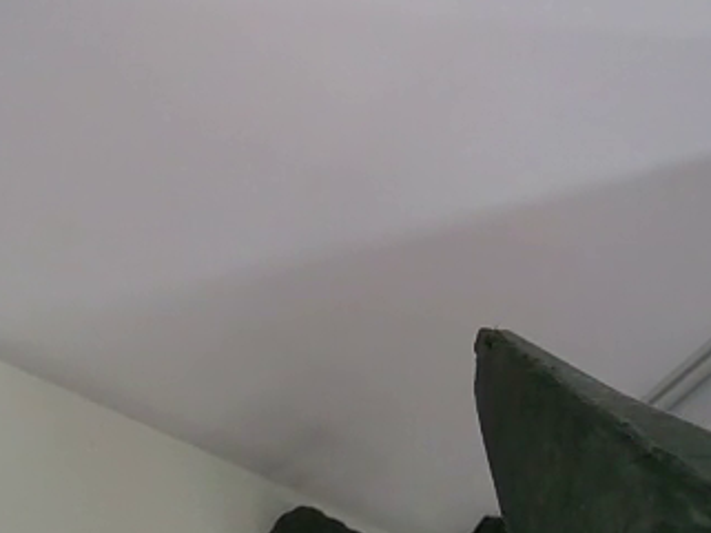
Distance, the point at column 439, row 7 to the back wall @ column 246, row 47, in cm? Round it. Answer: 18 cm
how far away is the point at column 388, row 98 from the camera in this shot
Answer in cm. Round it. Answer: 85 cm
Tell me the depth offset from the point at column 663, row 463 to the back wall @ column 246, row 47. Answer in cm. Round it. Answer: 69 cm
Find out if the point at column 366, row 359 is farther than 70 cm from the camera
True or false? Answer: true
